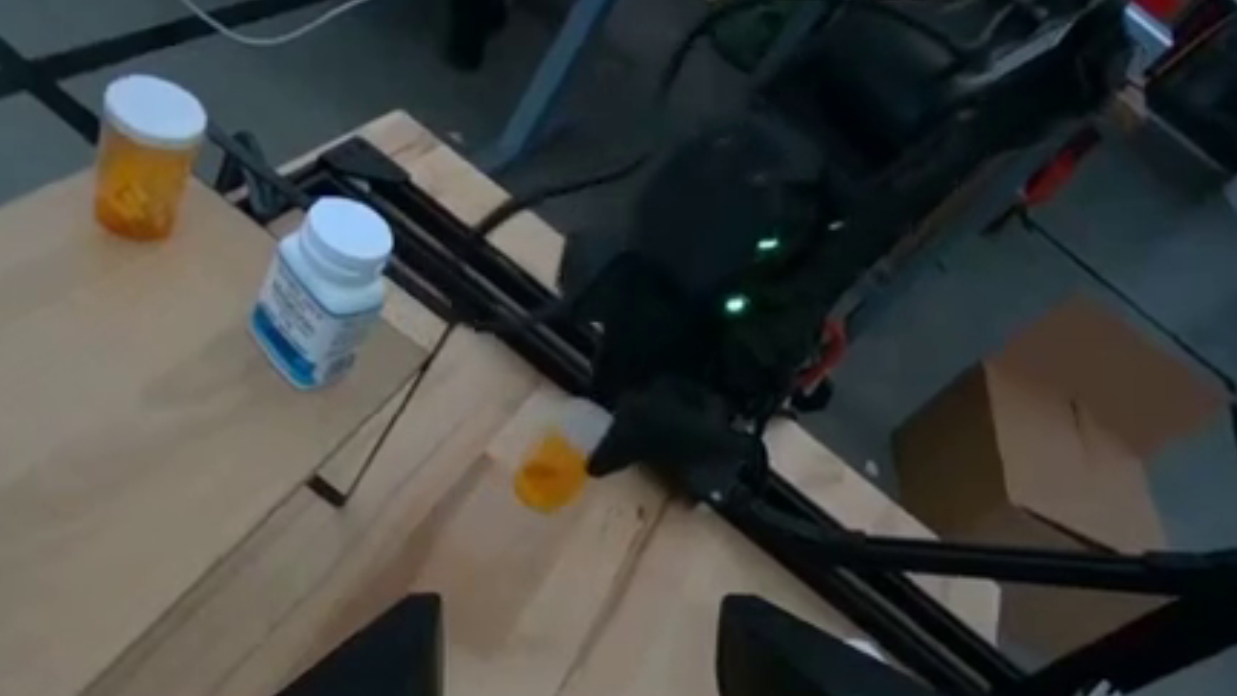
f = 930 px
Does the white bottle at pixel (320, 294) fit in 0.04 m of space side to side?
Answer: no
